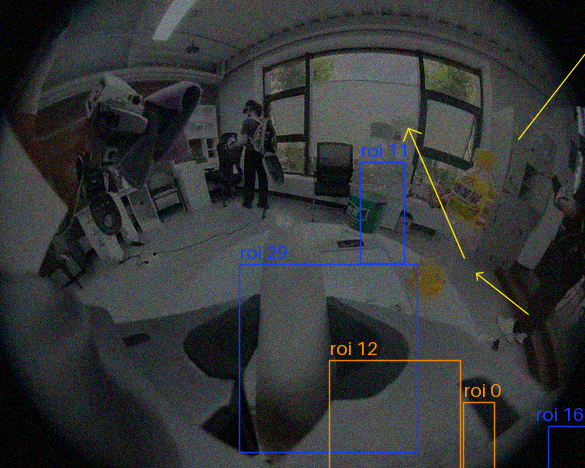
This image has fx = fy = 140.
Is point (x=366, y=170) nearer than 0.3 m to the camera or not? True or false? true
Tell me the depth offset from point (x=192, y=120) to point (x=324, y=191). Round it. Estimated -0.4 m.
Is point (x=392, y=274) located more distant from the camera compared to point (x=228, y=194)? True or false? false
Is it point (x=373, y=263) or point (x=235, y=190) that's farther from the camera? Point (x=235, y=190), by depth.
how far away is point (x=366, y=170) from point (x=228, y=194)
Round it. Approximately 2.8 m.
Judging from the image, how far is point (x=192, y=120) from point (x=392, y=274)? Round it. Best guess: 3.4 m.
